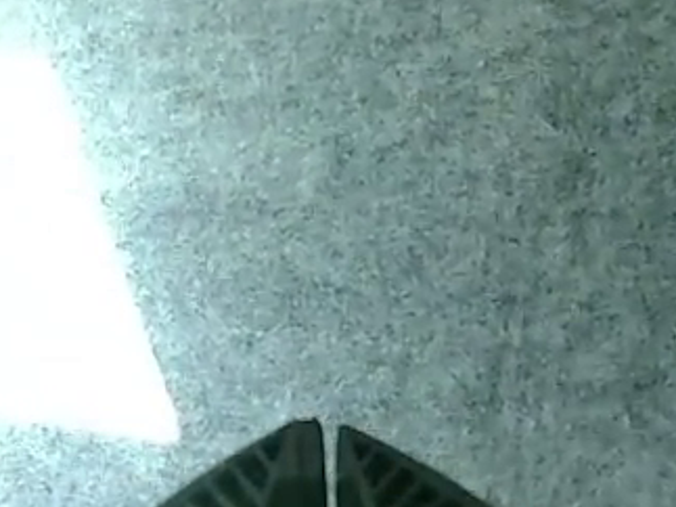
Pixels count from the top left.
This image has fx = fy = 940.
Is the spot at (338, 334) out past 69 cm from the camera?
nope

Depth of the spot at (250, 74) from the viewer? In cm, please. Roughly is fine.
32 cm

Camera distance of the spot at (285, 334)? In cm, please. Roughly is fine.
30 cm

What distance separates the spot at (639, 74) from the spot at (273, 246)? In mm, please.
124 mm

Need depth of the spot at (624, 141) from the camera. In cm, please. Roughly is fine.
28 cm

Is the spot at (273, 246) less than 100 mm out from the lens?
nope

